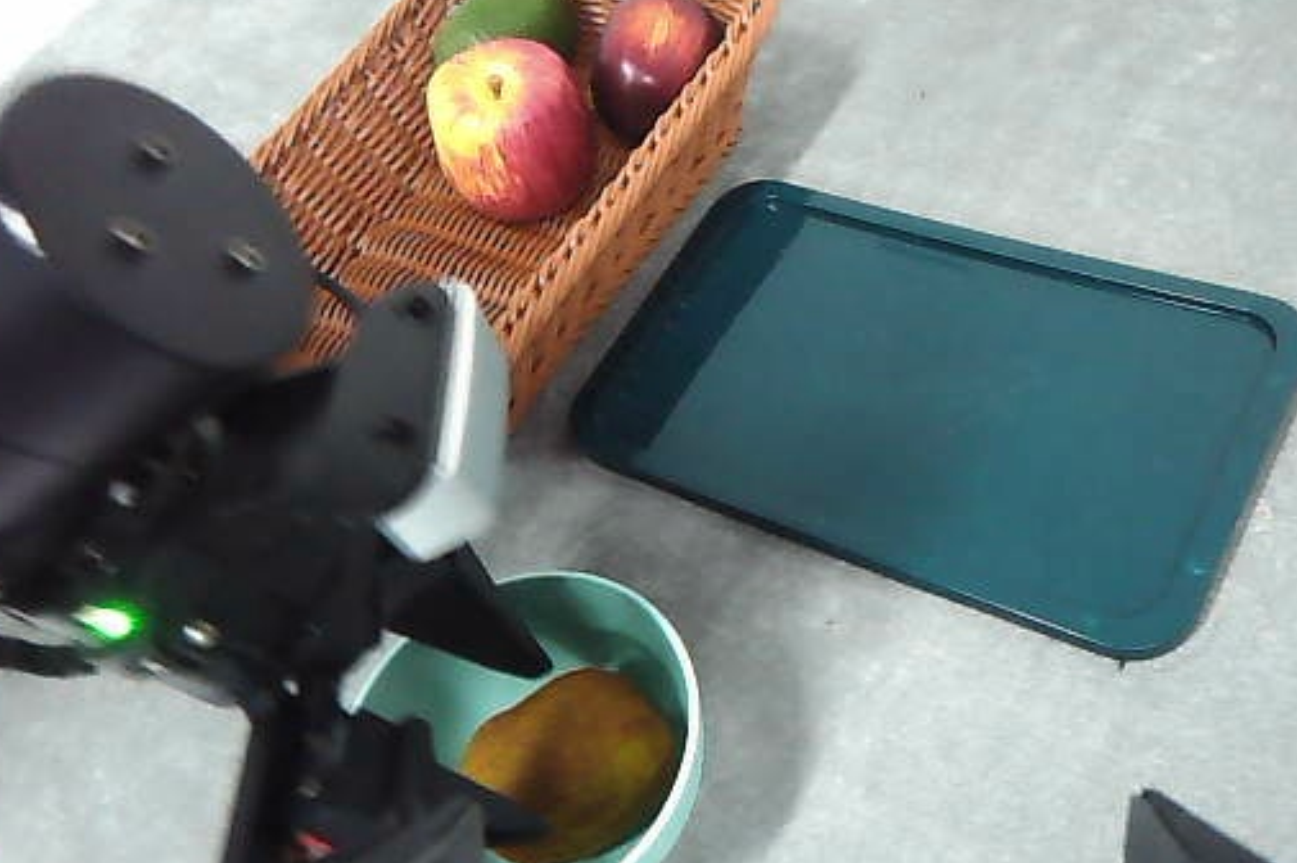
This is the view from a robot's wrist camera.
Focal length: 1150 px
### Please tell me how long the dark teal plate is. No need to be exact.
266 mm

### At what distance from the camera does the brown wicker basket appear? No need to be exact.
561 mm

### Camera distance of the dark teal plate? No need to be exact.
444 mm

